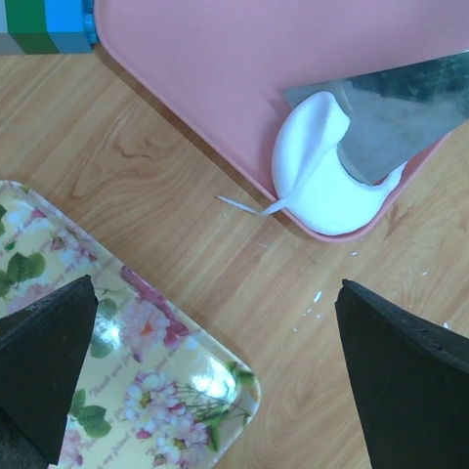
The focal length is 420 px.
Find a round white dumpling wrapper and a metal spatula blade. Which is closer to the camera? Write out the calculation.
Round white dumpling wrapper: at (320, 176), depth ≈ 25.3 cm
Metal spatula blade: at (423, 98), depth ≈ 21.5 cm
Compare the depths: 21.5 < 25.3
Answer: metal spatula blade
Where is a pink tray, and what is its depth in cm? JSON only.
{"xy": [208, 59], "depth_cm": 26.3}
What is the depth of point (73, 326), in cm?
12.5
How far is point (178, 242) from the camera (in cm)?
26.9
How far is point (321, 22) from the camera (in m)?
0.272
